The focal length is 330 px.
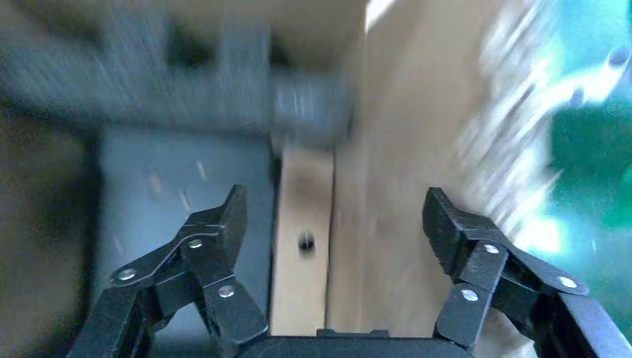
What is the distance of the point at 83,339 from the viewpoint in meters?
0.074

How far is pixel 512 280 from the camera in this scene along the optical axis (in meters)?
0.101

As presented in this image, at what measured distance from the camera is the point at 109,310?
0.082 metres

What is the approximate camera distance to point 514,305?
0.335ft

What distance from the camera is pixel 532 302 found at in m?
0.098

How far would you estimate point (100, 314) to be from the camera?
0.263ft

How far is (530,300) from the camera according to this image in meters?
0.098
